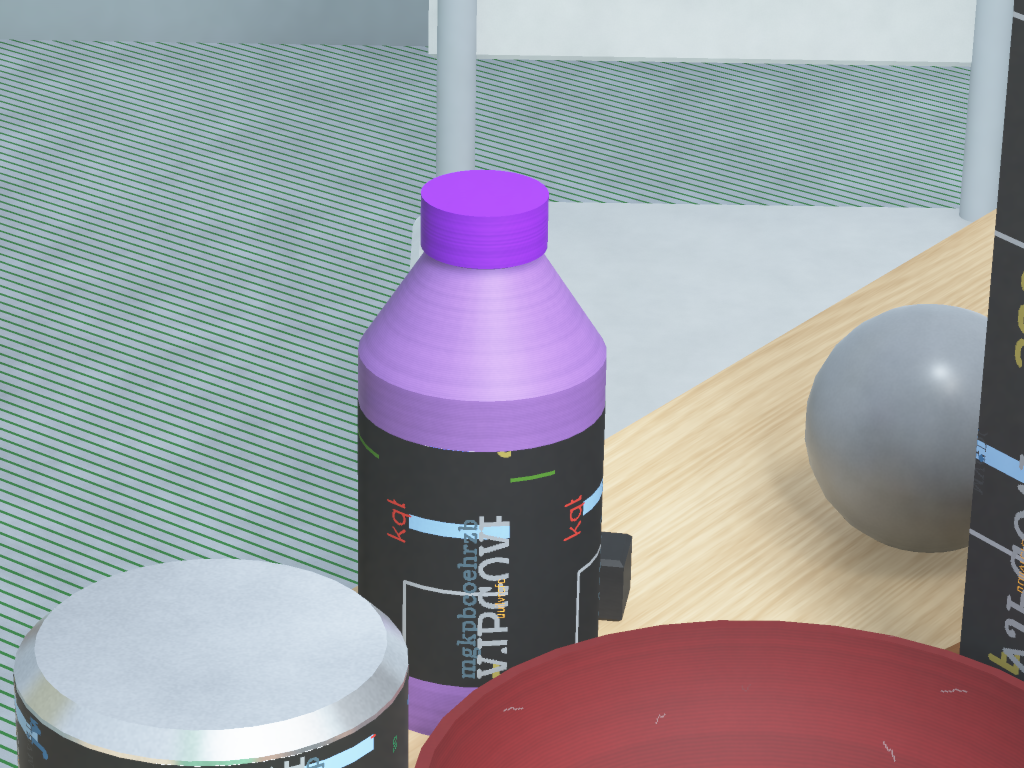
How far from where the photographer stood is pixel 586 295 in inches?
89.89

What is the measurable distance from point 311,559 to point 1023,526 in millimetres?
2185

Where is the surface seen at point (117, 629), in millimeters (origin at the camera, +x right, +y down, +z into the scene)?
(-74, 46, 632)

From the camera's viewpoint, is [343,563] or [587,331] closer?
[587,331]

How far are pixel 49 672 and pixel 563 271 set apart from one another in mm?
1714

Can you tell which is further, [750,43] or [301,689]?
[750,43]

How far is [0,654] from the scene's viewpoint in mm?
2750

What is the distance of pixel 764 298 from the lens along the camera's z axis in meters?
2.284

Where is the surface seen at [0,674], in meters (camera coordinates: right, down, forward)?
(-0.416, 0.236, 2.720)

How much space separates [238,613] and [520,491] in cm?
15.7

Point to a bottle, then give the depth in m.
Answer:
(480, 446), 0.777 m

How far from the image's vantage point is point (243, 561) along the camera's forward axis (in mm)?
657

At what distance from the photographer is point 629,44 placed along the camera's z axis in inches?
93.42

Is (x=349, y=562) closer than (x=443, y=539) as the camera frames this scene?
No

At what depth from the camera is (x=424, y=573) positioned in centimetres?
79.4

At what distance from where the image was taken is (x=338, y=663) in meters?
0.621

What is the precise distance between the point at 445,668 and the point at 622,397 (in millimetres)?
1335

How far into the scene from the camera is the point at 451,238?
2.538ft
